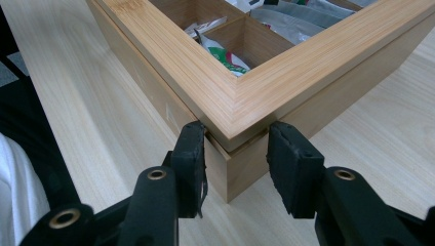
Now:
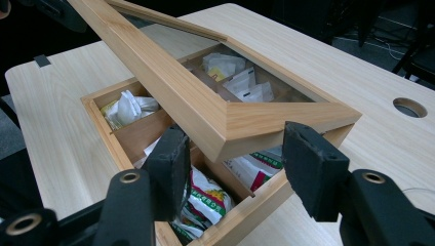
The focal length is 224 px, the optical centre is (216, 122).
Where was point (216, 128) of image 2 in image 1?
moved
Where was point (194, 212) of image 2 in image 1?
hidden
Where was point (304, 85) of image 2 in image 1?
out of view
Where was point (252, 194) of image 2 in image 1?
hidden
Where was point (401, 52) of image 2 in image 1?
out of view
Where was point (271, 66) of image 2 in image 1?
out of view
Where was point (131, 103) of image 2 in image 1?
out of view
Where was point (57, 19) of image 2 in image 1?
moved
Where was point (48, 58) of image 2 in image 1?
out of view
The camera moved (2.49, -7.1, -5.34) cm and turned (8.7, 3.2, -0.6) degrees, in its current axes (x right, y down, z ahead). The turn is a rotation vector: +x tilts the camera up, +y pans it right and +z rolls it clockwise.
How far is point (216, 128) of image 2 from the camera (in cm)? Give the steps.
Same point in image 1: it moved, so can't triangulate
Depth by eye ~ 8.0 cm
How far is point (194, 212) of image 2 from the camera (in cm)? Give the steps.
Same point in image 1: hidden, so can't triangulate
Depth by eye ~ 17.8 cm
